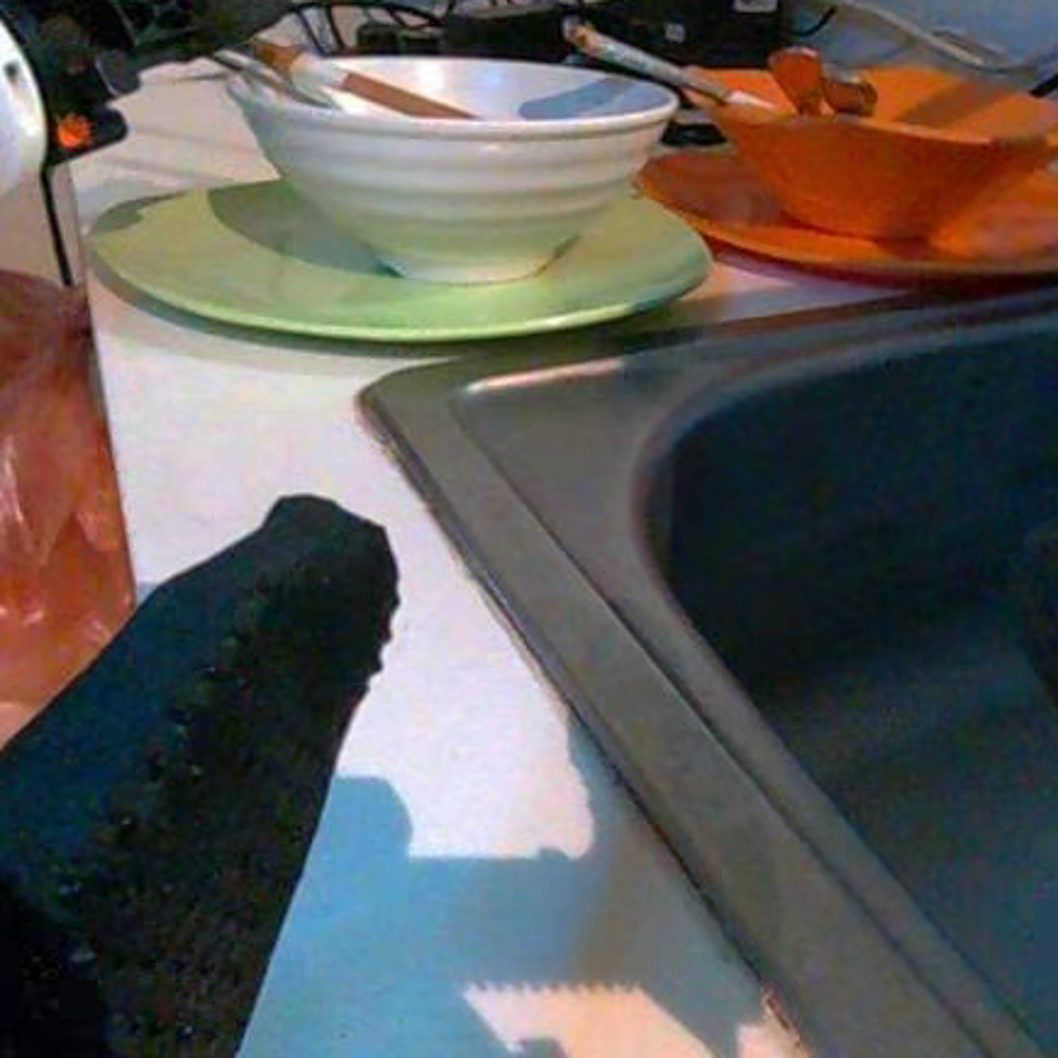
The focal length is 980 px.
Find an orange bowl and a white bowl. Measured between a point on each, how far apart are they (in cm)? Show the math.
Orange bowl: pixel (944, 142), depth ≈ 38.8 cm
White bowl: pixel (452, 198), depth ≈ 33.1 cm
Difference in the image plane ≈ 18.9 cm
Depth difference = 38.8 - 33.1 = 5.7 cm
Straight-line distance = √(difference in the image plane² + depth difference²) = √(18.9² + 5.7²) = 19.7 cm
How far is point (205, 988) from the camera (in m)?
0.07
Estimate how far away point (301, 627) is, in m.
0.08
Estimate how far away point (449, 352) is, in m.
0.32
